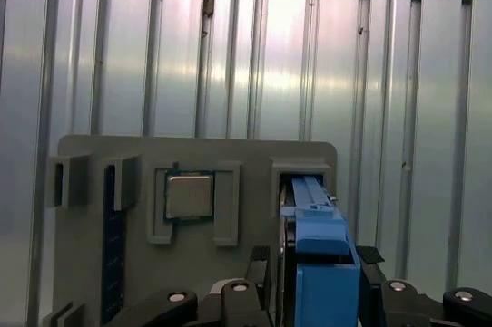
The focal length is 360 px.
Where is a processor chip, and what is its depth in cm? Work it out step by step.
Pixel: (189, 194)
Opposite edges: (166, 196), (212, 196)
Span in the image = 212 − 166 = 46 px
Physical span ≈ 3.2 cm
Depth = focal length × physical span ÷ span in the image = 360 × 3.2 ÷ 46 = 25.0 cm
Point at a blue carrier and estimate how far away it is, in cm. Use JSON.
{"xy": [319, 264], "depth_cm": 11.6}
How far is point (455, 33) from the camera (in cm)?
27.7
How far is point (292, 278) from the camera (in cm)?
12.3
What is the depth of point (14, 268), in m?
0.271
